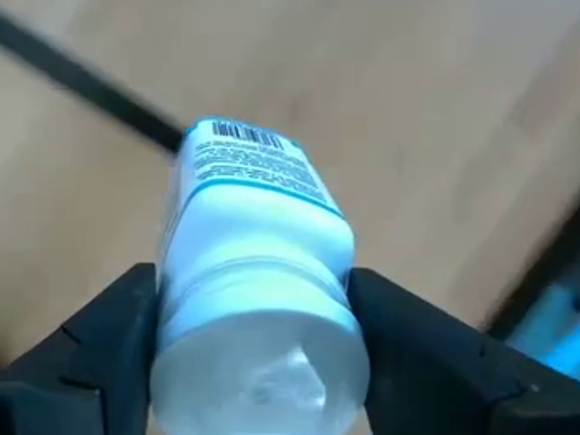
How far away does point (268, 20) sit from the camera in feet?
1.14

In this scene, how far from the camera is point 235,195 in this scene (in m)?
0.10

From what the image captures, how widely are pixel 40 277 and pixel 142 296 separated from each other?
1.033ft

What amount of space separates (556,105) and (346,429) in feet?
1.31

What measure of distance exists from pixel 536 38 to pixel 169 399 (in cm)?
40.8

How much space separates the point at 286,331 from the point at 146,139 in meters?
0.29

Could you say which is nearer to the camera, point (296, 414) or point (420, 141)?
point (296, 414)

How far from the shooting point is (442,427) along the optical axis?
7.5 cm

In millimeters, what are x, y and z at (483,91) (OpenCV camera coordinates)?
(138, -91, 408)

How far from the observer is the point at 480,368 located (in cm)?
6.9

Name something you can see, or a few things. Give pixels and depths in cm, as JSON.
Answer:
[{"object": "white bottle", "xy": [255, 291], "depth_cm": 8.7}]

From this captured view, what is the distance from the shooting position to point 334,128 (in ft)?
1.27

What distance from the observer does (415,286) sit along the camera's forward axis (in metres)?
0.44

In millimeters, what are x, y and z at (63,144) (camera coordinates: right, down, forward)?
(-152, -49, 342)

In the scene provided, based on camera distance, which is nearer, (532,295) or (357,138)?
(357,138)

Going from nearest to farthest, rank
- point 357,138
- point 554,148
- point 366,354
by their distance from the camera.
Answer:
point 366,354
point 357,138
point 554,148

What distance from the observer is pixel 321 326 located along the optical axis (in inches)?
3.41

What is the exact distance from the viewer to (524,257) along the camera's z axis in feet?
1.49
